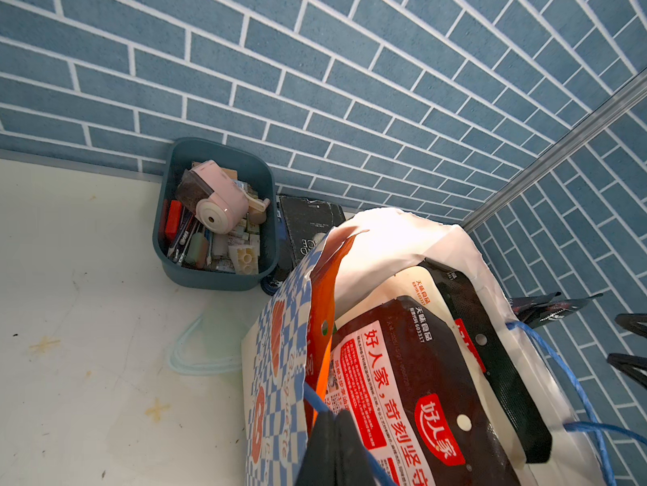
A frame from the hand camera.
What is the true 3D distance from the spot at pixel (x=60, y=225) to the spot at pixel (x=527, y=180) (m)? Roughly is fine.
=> About 0.97m, straight-line.
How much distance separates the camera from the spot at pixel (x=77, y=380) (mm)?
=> I'd estimate 301mm.
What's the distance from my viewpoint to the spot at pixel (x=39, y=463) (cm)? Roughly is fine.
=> I'd say 26cm.
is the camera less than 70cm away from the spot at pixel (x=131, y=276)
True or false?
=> True
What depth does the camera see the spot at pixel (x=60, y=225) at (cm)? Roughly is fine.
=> The spot at pixel (x=60, y=225) sits about 38cm away.
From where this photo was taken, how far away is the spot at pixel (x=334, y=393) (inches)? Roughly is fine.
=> 9in or so.
